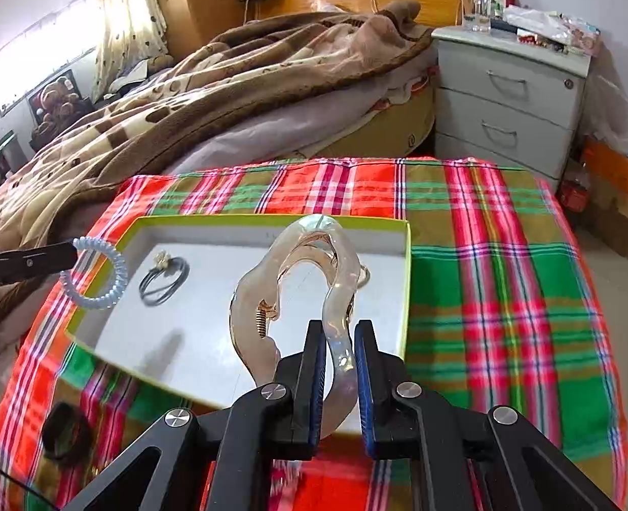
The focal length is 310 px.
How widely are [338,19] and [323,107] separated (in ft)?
2.04

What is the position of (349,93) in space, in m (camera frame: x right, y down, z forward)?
(0.070, -0.341, 0.592)

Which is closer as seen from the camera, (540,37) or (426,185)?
(426,185)

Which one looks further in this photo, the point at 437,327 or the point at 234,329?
the point at 437,327

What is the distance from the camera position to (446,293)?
21.1cm

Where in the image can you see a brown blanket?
[237,78]

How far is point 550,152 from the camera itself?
1.841ft

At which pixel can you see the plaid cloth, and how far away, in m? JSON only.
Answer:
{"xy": [501, 276], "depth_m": 0.205}

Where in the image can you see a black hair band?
(66, 434)

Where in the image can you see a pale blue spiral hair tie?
(101,274)

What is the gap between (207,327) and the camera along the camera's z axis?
22.7 centimetres

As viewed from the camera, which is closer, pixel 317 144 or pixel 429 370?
pixel 429 370

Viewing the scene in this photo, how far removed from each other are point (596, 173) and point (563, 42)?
399 millimetres

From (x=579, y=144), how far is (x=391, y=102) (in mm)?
584

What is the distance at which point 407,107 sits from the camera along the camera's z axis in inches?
28.54

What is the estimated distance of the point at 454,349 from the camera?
180mm

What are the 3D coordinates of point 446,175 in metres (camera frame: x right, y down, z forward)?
(0.136, -0.083, 0.294)

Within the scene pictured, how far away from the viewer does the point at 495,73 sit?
549 millimetres

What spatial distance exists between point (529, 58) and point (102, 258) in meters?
0.85

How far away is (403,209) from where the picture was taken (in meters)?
0.27

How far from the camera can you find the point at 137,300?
26.0 cm

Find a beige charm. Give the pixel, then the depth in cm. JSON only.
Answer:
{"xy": [161, 260], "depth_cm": 26.7}
